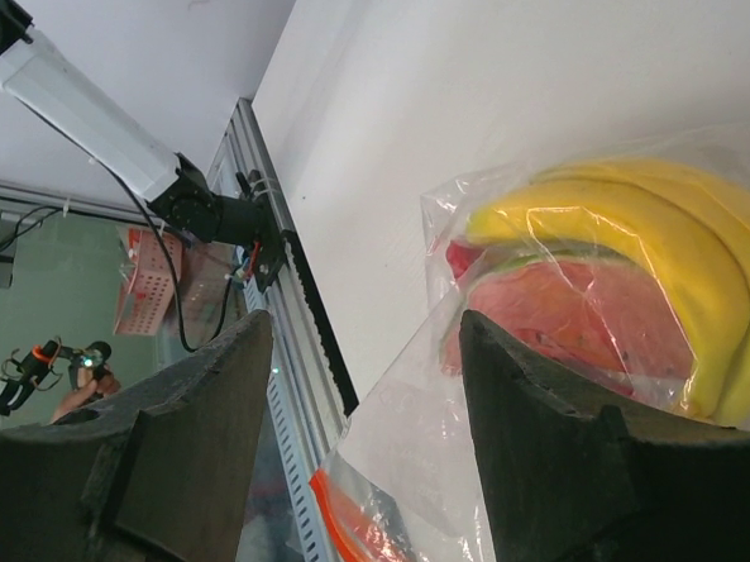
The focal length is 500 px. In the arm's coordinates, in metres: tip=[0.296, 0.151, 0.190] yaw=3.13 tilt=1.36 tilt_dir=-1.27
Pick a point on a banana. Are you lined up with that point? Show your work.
Banana: at (621, 218)
Going straight down, the gripper lands at: (588, 348)
Error right in the image ≈ 0.029 m
Error up in the image ≈ 0.048 m
Image right, in the arm's axes = (cos(yaw), sin(yaw)) = (cos(3.13), sin(3.13)) = (-1.000, 0.012)
Image up, in the arm's axes = (-sin(yaw), cos(yaw)) = (-0.012, -1.000)
Move = error right × image right + error up × image up = 0.029 × (-1.000, 0.012) + 0.048 × (-0.012, -1.000) = (-0.030, -0.048) m
Target = tip + move = (0.296, 0.151) + (-0.030, -0.048) = (0.266, 0.103) m
Distance to move = √((-0.030)² + (-0.048)²) = 0.057 m
Lined up (within 0.02 m)? 0.057 ≥ 0.02, so no
